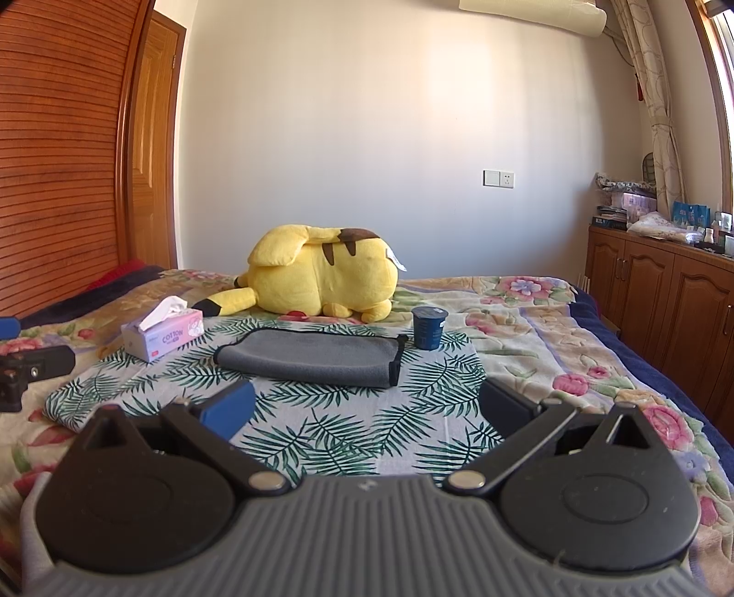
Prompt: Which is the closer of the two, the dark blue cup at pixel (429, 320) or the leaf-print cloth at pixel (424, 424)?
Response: the leaf-print cloth

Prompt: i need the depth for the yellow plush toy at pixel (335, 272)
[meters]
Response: 0.800 m

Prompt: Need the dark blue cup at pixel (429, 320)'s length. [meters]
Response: 0.080 m

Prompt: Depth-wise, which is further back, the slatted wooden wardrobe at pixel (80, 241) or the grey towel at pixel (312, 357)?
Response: the slatted wooden wardrobe

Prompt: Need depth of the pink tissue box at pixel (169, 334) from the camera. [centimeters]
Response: 53.1 cm

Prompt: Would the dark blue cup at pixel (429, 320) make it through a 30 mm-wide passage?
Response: no

